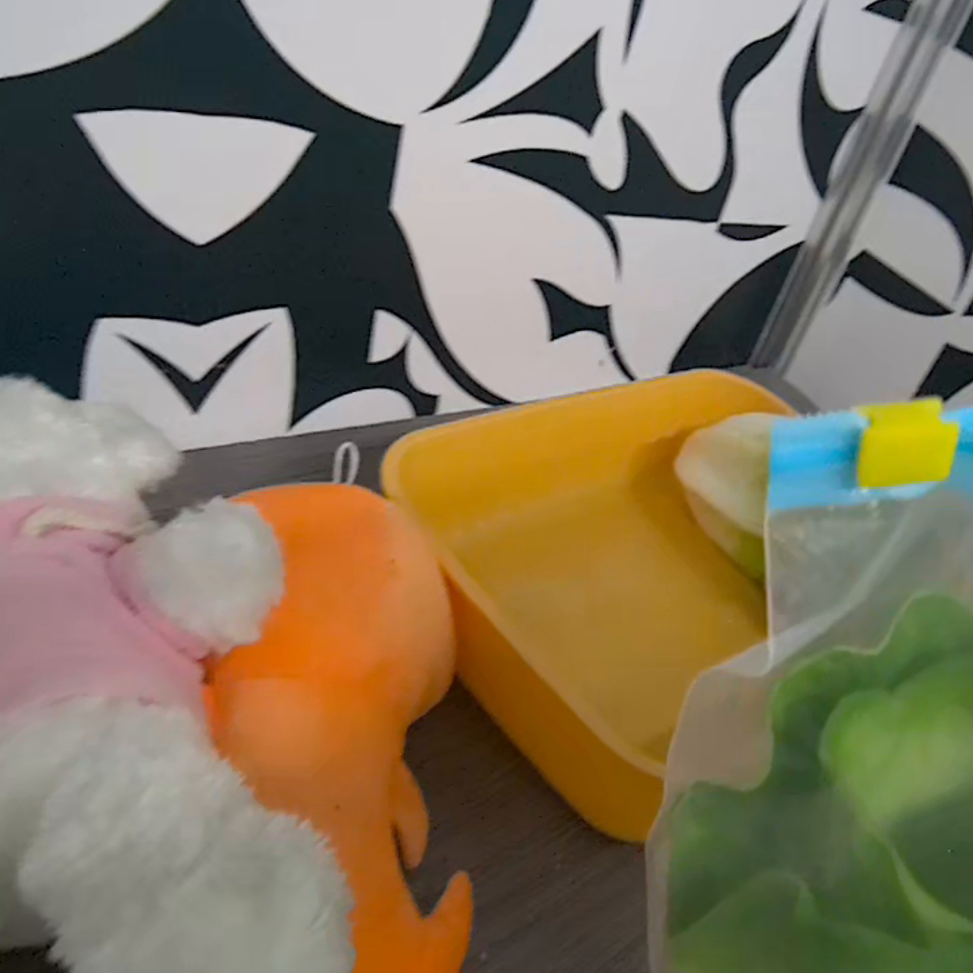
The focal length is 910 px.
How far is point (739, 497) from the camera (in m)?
0.570
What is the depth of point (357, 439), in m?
0.602
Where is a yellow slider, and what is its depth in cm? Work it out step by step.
Location: (906, 445)
Endpoints: (860, 448), (958, 438)
Size in the image = sqrt((958 - 860)**2 + (448 - 438)**2) = 99 px
True size ~ 1.6 cm
Distance = focal length * true size / size in the image = 910 * 1.6 / 99 = 14.7 cm
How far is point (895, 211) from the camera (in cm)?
83.5
